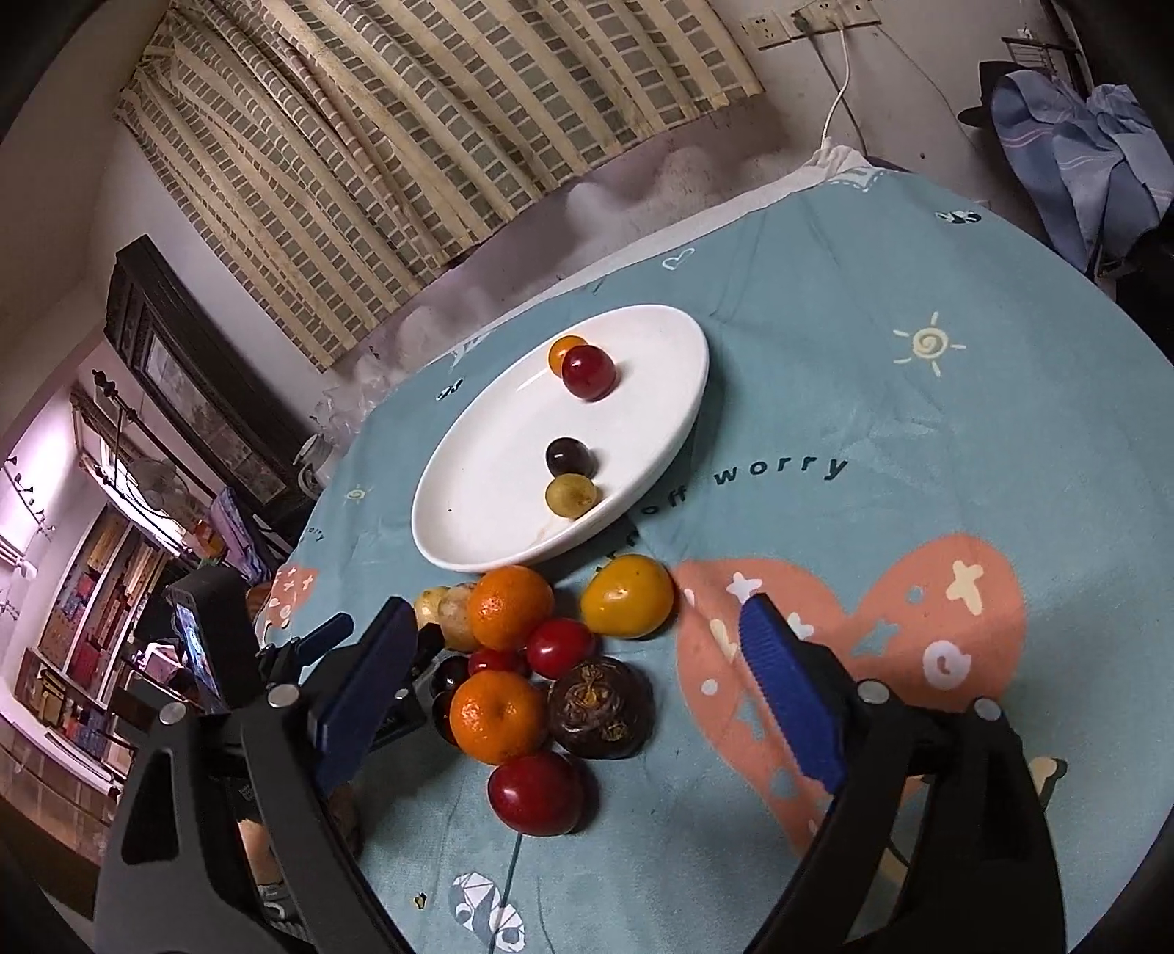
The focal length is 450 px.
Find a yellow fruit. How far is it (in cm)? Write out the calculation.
Position in the image: (629, 597)
Endpoints: (602, 634), (657, 563)
Size in pixels = √((657 − 602)² + (634 − 563)²) = 90 px
True size ≈ 4.0 cm
Depth = focal length × true size ÷ size in pixels = 450 × 4.0 ÷ 90 = 20.0 cm
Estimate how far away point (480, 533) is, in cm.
32.2
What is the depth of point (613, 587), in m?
0.192
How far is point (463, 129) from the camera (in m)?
0.702
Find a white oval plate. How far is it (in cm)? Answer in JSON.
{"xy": [478, 508], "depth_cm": 34.9}
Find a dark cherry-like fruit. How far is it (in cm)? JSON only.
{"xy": [536, 793], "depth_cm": 14.2}
